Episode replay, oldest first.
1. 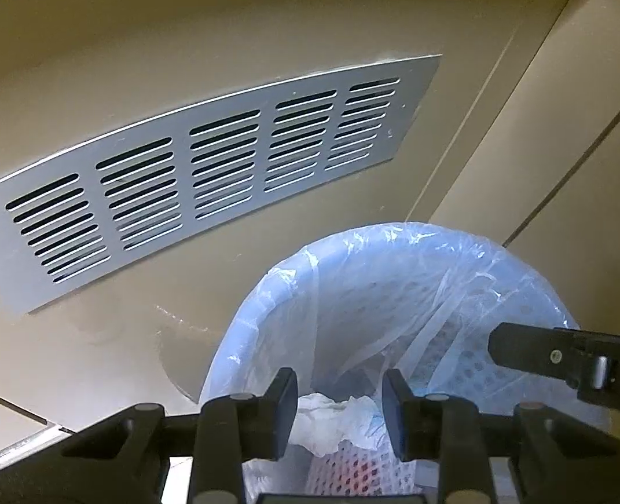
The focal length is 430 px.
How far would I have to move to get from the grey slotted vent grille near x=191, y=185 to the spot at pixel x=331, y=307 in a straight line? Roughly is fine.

~138 mm

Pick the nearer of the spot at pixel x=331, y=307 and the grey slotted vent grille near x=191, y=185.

That's the grey slotted vent grille near x=191, y=185.

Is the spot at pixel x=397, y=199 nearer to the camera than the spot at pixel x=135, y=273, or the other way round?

Closer: the spot at pixel x=135, y=273

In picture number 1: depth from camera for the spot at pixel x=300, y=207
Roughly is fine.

About 255 mm.

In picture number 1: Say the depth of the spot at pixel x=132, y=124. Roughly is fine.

About 137 mm from the camera.

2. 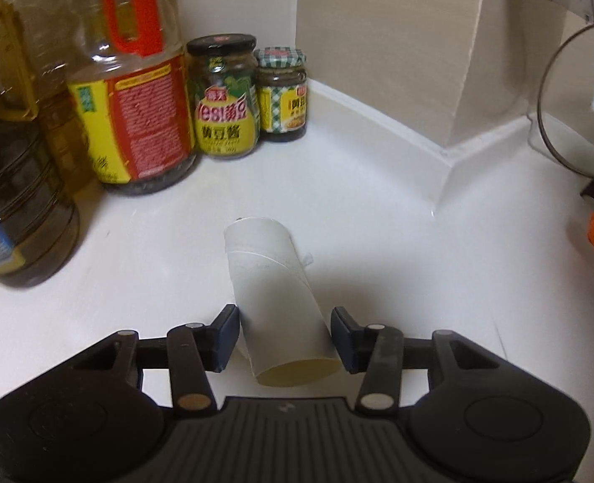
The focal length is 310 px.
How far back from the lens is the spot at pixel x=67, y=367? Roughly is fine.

The depth is 63 mm.

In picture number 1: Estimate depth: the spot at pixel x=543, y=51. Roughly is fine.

Maybe 236 mm.

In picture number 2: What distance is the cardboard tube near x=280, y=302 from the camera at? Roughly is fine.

I'd say 148 mm.

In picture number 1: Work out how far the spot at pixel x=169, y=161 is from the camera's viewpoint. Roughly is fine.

Roughly 162 mm.

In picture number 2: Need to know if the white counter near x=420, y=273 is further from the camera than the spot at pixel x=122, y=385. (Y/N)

Y

